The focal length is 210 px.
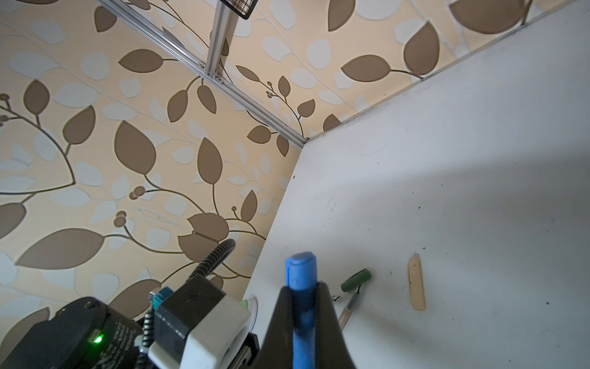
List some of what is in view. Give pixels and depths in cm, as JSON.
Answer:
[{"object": "green cap", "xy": [355, 280], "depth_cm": 33.0}, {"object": "blue cap", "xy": [300, 271], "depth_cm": 8.7}]

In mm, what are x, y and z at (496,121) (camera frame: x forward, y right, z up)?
(279, 262, 74)

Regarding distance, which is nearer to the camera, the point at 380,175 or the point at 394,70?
the point at 380,175

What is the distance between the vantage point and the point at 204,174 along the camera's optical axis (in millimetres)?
713

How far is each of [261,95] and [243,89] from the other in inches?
2.91

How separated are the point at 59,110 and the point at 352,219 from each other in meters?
0.799

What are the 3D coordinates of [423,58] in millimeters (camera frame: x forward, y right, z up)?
(430, 252, 236)

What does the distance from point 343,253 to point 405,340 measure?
0.163 metres

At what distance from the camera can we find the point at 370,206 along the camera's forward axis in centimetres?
39.4

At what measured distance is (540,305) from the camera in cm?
17.8

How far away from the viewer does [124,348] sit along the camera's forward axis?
15.4 centimetres

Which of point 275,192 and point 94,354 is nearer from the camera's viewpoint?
point 94,354

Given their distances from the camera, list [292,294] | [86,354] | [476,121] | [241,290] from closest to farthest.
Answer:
[292,294] < [86,354] < [476,121] < [241,290]

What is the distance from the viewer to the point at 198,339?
0.106m

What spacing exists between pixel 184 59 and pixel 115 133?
31.1 cm

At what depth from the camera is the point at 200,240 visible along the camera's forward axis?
0.684 metres

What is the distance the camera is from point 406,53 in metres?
0.434

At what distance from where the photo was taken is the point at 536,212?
20.6 centimetres
